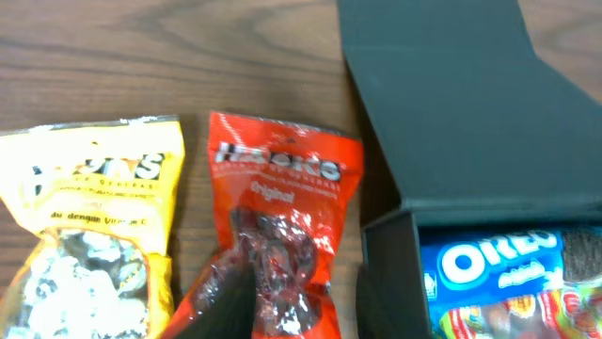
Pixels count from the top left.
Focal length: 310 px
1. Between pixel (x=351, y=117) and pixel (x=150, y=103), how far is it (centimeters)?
As the crow flies, pixel (x=150, y=103) to pixel (x=351, y=117) is 17 centimeters.
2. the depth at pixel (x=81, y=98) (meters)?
Measured from the camera, pixel (x=81, y=98) is 0.24 meters away.
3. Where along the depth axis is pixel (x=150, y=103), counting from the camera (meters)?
The distance from the camera to pixel (x=150, y=103) is 0.25 meters.
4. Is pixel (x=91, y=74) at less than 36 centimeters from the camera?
yes
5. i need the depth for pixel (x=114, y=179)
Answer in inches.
Pixel (x=114, y=179) is at a depth of 7 inches.
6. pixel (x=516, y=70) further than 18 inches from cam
no
